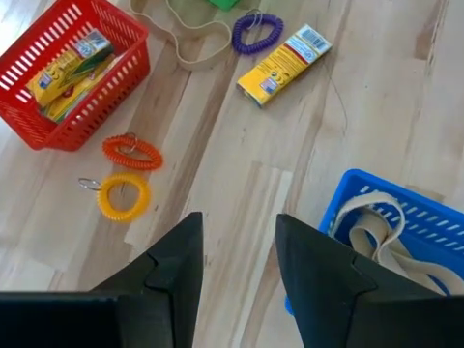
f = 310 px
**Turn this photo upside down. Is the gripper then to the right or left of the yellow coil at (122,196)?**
left

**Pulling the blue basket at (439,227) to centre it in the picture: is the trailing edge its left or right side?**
right

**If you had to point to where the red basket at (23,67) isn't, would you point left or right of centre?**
right

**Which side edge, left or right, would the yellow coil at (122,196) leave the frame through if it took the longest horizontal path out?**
right

